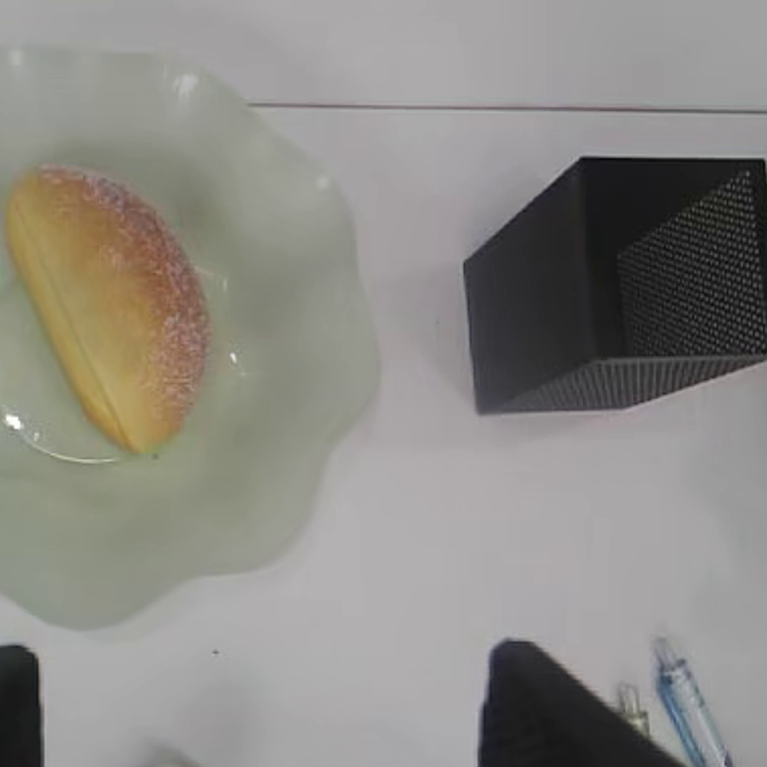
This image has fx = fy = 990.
Input: Would a 3.3 centimeters slot accommodate the bread at (110, 278) widthwise? True or false?
Output: false
Input: Estimate depth: the bread at (110, 278). Round it.
Output: approx. 36 centimeters
Input: What would the bread at (110, 278) measure tip to tip? Round it.
Output: approx. 11 centimeters
